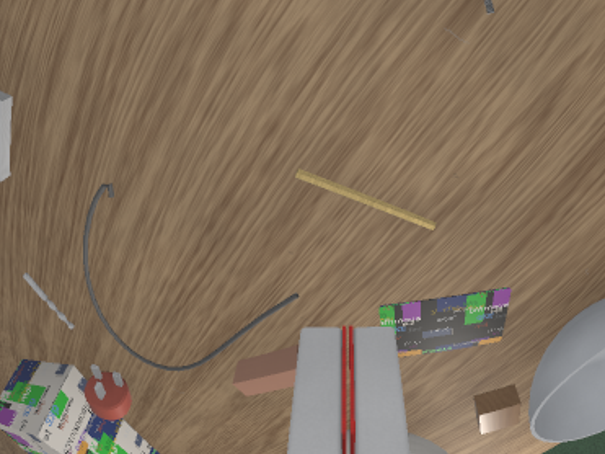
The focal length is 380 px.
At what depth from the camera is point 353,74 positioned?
156 mm

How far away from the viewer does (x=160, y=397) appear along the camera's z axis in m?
0.320

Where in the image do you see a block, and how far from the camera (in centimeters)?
[266, 371], 24.8 centimeters

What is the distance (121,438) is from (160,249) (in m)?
0.282

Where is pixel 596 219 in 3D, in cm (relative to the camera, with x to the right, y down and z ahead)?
(17.5, -0.3, 18.1)

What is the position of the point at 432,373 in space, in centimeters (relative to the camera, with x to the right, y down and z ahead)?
(9.7, 11.2, 26.4)

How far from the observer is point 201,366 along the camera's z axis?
28.1 centimetres

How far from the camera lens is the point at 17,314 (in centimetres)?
28.4

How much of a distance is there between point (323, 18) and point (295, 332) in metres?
0.189

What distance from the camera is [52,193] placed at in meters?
0.206

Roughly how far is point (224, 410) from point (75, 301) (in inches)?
6.36

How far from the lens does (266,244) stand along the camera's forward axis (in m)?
0.210

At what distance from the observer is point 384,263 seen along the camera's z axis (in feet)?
0.690

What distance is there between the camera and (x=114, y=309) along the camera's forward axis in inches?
10.09

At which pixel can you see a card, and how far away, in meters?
[447,322], 0.231 meters
